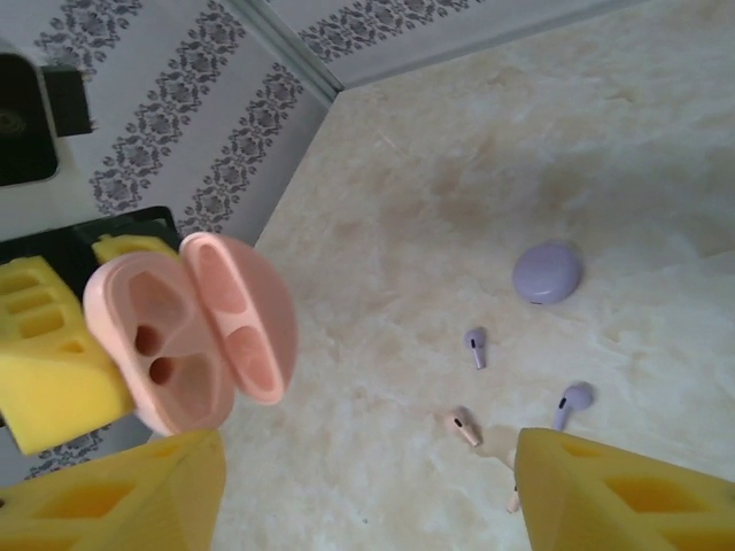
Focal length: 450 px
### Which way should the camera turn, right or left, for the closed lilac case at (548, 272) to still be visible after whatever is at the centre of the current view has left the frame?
right

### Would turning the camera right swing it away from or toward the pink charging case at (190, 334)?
away from

